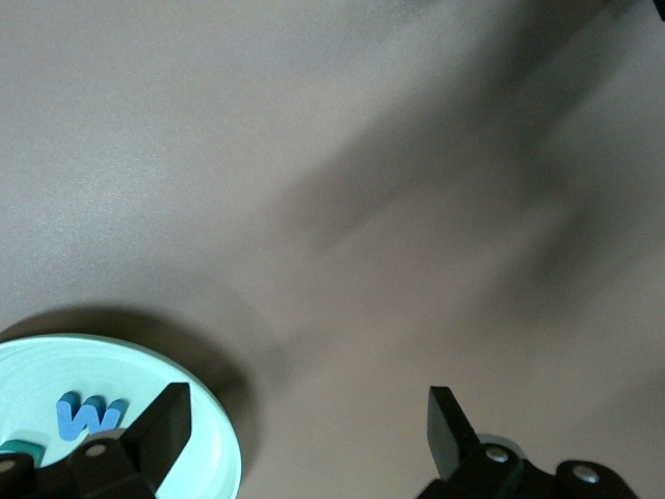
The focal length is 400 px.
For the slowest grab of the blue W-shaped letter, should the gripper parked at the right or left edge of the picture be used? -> right
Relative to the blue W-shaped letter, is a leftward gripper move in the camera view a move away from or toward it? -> toward
